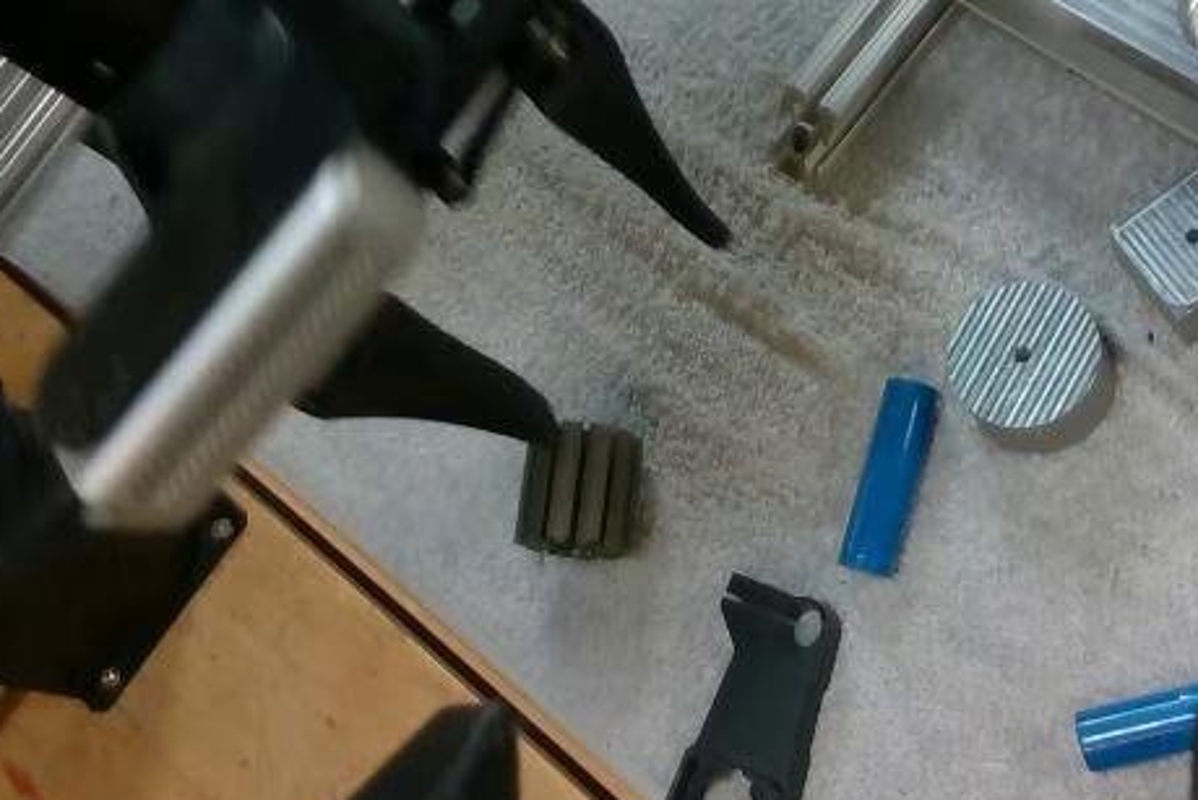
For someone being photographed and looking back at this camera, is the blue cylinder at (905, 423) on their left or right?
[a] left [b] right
a

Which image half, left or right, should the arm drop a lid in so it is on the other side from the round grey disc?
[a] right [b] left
b

